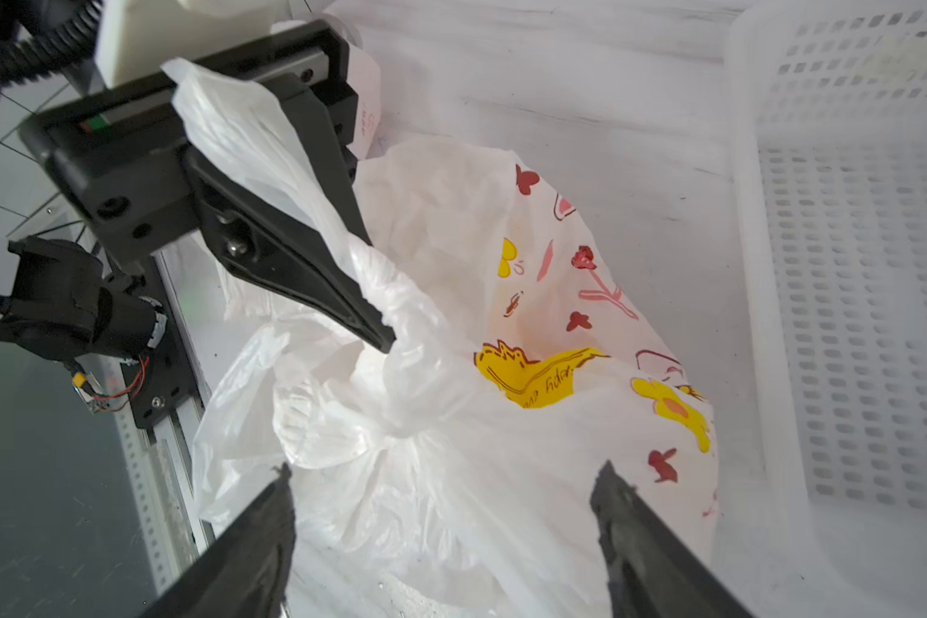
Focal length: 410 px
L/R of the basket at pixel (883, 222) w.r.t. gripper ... right
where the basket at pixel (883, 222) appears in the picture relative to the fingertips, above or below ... above
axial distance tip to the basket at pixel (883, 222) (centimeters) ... 25
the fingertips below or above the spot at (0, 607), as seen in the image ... above
